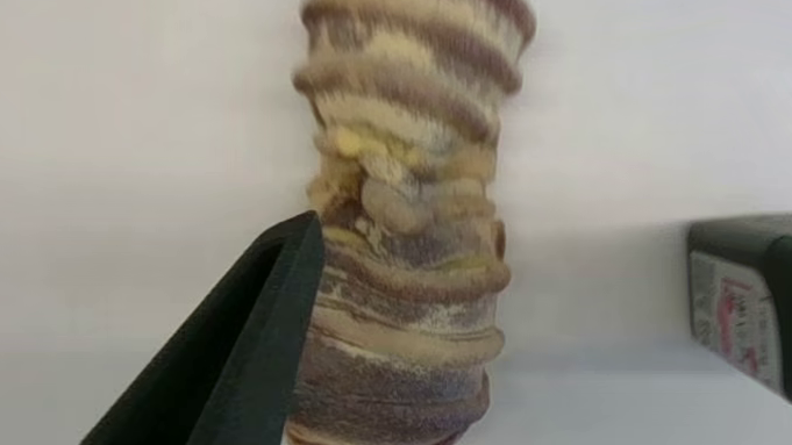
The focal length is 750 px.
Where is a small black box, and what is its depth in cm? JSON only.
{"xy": [769, 318], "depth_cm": 20.9}
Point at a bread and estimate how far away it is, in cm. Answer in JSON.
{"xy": [418, 20], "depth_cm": 21.1}
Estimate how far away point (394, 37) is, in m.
0.21
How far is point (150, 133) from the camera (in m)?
0.25
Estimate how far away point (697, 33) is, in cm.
27.5
